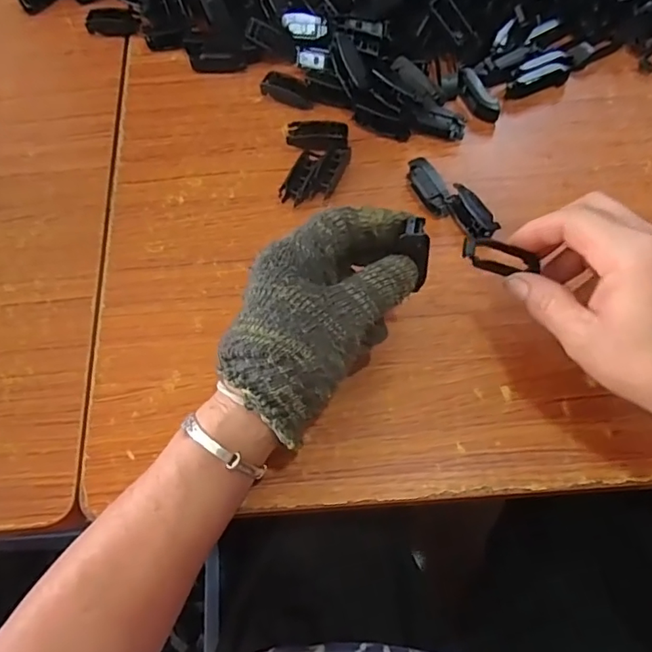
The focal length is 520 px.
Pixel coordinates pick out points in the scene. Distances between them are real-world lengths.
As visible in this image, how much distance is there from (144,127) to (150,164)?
0.043m

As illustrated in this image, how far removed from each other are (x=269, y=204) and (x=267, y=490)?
22.2 centimetres

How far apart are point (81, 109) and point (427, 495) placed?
1.410 ft

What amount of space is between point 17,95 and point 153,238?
21.4 centimetres

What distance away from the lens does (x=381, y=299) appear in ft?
0.967

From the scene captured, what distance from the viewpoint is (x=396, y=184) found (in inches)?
16.66

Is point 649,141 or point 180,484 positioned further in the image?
point 649,141

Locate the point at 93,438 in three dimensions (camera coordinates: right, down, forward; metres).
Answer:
(-0.154, 0.075, 0.341)

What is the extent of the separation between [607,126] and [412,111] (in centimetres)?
16.1

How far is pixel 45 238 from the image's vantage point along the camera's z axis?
1.349ft

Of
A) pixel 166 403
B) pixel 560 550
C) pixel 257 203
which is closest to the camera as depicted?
pixel 166 403

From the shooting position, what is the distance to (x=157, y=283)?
0.388 m

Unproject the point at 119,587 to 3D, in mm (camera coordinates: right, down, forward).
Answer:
(-101, 128, 249)

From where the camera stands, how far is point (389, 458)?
0.330 metres

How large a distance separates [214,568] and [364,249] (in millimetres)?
437

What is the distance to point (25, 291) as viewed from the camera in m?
0.391

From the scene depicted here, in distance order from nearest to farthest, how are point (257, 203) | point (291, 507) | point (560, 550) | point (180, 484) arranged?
point (180, 484)
point (291, 507)
point (257, 203)
point (560, 550)

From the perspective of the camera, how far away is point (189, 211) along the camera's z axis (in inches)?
16.39

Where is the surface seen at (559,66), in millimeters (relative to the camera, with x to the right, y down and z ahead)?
(194, -215, 451)

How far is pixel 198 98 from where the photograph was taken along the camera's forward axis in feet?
1.533

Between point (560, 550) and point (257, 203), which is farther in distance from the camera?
point (560, 550)

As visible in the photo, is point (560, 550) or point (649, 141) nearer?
point (649, 141)

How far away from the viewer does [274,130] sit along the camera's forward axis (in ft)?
1.481
